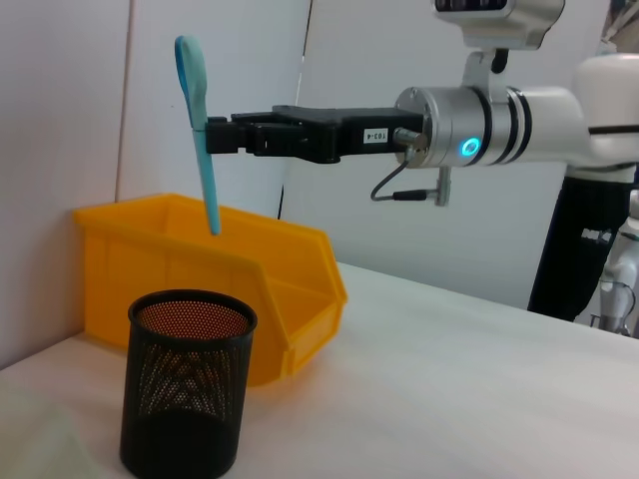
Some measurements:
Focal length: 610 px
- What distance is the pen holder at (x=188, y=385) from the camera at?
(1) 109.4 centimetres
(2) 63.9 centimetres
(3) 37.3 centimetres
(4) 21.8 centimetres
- 3
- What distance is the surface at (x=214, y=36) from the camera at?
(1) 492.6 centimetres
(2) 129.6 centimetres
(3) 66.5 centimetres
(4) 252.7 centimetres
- 3
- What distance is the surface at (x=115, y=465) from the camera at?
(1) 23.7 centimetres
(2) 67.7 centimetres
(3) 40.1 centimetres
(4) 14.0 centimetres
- 3
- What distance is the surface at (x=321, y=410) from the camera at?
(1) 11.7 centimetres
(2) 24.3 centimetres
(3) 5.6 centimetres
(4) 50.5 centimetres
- 4
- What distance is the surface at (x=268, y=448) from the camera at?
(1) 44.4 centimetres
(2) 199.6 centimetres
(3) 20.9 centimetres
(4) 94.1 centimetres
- 1
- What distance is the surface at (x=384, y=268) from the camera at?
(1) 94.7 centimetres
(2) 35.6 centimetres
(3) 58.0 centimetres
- 1
